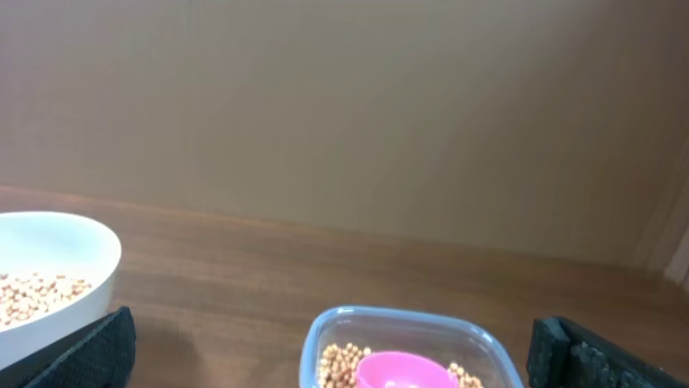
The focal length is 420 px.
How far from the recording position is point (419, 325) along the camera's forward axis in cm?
36.4

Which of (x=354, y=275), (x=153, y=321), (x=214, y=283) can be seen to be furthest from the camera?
(x=354, y=275)

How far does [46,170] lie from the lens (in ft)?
2.084

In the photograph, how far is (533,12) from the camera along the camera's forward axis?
1.782 feet

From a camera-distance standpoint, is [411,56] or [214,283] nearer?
[214,283]

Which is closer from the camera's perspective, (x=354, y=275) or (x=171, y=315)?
(x=171, y=315)

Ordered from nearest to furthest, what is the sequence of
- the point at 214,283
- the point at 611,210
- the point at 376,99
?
the point at 214,283 < the point at 376,99 < the point at 611,210

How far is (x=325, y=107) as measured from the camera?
59.3 centimetres

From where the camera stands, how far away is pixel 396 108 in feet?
1.944

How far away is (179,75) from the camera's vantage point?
1.896 ft

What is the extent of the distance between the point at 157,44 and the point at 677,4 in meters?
0.690

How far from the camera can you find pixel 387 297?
1.683 ft

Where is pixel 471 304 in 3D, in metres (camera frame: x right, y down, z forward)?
(0.157, 0.136, 0.524)

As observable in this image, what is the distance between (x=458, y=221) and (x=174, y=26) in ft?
1.633

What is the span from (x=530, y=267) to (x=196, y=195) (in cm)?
51.8

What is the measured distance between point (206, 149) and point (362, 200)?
0.245m

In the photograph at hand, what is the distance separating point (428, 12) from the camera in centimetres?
54.3

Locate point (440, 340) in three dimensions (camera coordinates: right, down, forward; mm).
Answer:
(83, 126, 366)

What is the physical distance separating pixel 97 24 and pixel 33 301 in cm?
38.9

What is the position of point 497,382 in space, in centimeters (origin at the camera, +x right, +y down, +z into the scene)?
(11.9, 14.7, 33.3)

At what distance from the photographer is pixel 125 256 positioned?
0.514m

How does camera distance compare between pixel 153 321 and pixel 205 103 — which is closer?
pixel 153 321

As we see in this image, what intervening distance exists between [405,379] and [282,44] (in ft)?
1.424
